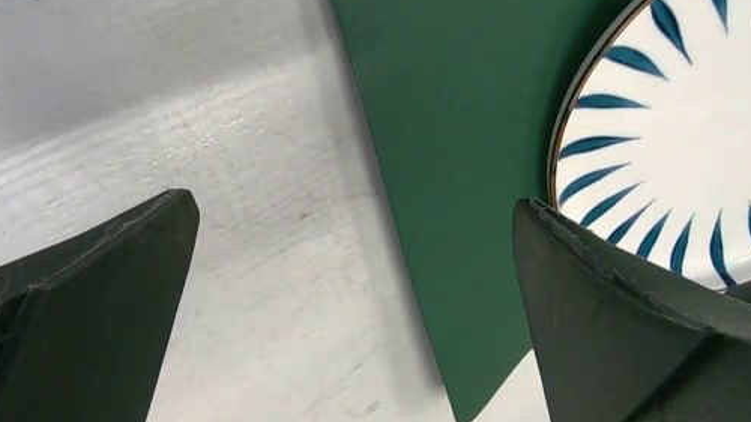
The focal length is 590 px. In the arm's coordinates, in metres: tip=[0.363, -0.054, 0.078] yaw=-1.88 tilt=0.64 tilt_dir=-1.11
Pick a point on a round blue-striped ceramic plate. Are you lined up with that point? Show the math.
Round blue-striped ceramic plate: pixel (703, 153)
Going straight down, the gripper lands at: (270, 117)
Error right in the picture ≈ 0.230 m
Error up in the picture ≈ -0.062 m
Picture right, in the arm's axes = (cos(yaw), sin(yaw)) = (cos(-1.88), sin(-1.88)) = (-0.304, -0.953)
Picture up, in the arm's axes = (-sin(yaw), cos(yaw)) = (0.953, -0.304)
Move = error right * picture right + error up * picture up = 0.230 * (-0.304, -0.953) + (-0.062) * (0.953, -0.304) = (-0.129, -0.200) m
Target = tip + move = (0.363, -0.054) + (-0.129, -0.200) = (0.234, -0.254) m
Length of the move = sqrt((-0.129)^2 + (-0.200)^2) = 0.238 m
Lined up (within 0.02 m)? 0.238 >= 0.02, so no
